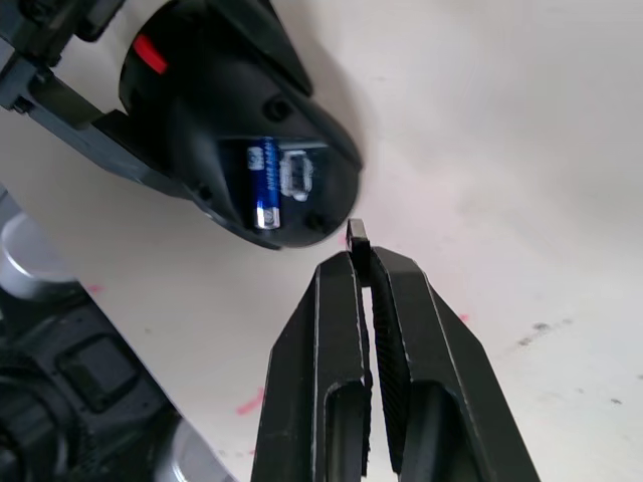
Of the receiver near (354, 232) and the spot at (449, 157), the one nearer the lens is the receiver near (354, 232).
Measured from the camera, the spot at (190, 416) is 20.0 cm away.
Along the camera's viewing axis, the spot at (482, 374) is 6.2 cm out.
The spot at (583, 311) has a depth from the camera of 14.7 cm.
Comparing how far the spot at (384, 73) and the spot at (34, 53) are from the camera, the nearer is the spot at (34, 53).
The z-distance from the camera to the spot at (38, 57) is 12.5 cm.
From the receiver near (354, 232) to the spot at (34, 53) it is 11.3 cm.
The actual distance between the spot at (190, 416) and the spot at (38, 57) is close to 16.9 cm.
